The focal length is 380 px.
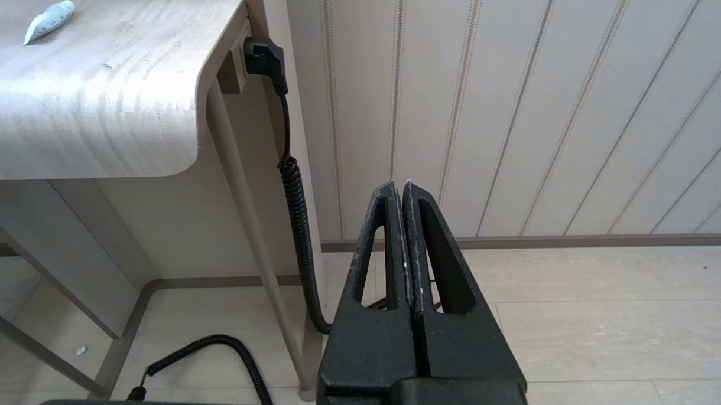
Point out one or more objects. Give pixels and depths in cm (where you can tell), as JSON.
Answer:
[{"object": "tube", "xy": [47, 20], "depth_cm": 31.6}, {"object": "coiled black cable", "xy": [292, 189]}]

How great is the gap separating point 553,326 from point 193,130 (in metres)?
1.070

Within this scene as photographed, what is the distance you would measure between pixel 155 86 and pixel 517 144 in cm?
83.9

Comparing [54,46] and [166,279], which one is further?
[166,279]

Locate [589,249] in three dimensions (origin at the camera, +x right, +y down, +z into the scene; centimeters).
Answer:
(72.8, 14.9, 118.0)

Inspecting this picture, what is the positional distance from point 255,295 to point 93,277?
404mm

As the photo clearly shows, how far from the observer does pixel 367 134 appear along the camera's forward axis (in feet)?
2.931

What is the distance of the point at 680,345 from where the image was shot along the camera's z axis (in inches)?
38.30

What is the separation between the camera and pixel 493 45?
2.410 feet

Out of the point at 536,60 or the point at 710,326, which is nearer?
the point at 536,60

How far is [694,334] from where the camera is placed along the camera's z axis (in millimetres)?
990

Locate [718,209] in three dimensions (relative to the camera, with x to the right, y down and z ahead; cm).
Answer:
(106.3, 2.0, 108.9)

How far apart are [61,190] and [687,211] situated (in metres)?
1.637

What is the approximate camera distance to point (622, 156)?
3.107 ft

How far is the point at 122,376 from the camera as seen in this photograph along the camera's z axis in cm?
98.8

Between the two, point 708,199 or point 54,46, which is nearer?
point 54,46

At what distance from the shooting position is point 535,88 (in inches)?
31.71

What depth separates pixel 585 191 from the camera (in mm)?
1047
